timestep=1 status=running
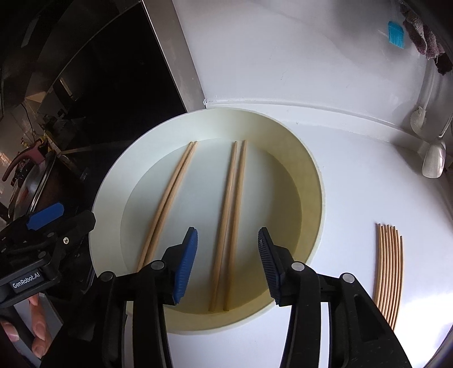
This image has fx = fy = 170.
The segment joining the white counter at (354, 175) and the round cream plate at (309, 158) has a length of fourteen centimetres.
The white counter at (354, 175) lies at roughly twenty-three centimetres from the camera.
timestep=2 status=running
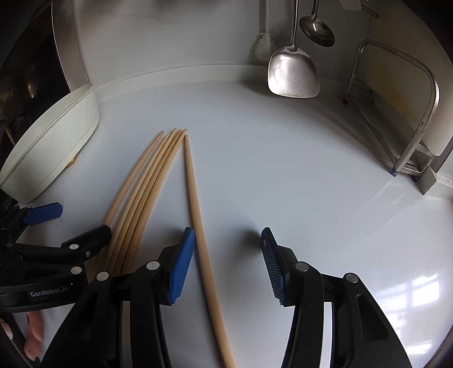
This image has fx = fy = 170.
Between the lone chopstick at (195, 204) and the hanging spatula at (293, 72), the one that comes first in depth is the lone chopstick.
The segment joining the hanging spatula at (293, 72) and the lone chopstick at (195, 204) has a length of twenty-six centimetres.
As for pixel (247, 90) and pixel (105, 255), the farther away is pixel (247, 90).
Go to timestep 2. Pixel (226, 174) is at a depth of sixteen centimetres.
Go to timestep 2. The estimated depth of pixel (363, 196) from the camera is fourteen centimetres.
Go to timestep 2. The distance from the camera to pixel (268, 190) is fifteen centimetres.
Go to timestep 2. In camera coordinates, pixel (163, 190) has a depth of fifteen centimetres.
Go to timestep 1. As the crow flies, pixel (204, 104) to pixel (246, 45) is sixteen centimetres.
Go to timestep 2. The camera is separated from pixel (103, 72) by thirty centimetres.
